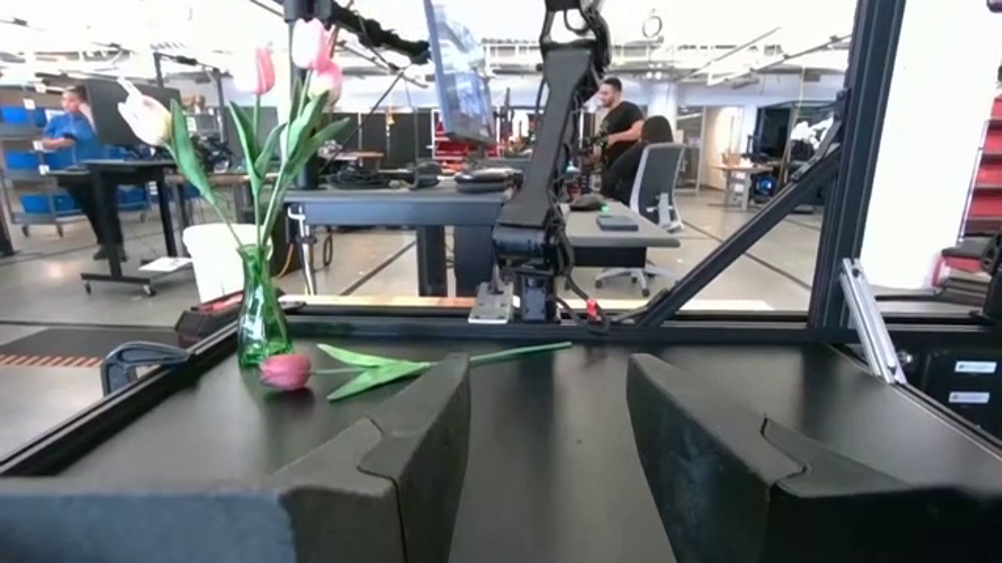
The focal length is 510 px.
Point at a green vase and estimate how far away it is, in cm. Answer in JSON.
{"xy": [262, 330], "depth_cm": 55.3}
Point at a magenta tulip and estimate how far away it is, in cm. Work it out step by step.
Pixel: (287, 368)
Edges: (262, 372), (310, 372)
Size in pixels = 310 - 262 = 48 px
Actual size ≈ 4.4 cm
Distance = focal length * actual size / size in pixels = 510 * 4.4 / 48 = 46.8 cm
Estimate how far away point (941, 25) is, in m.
3.236
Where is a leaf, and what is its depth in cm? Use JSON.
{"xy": [384, 374], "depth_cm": 50.9}
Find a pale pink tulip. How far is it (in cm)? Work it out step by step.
Pixel: (310, 38)
Edges: (292, 42), (331, 46)
Size in pixels = sqrt((331 - 292)^2 + (46 - 42)^2) = 39 px
Actual size ≈ 3.7 cm
Distance = focal length * actual size / size in pixels = 510 * 3.7 / 39 = 48.4 cm
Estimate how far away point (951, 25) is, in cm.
322.6
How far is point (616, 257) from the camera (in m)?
1.009
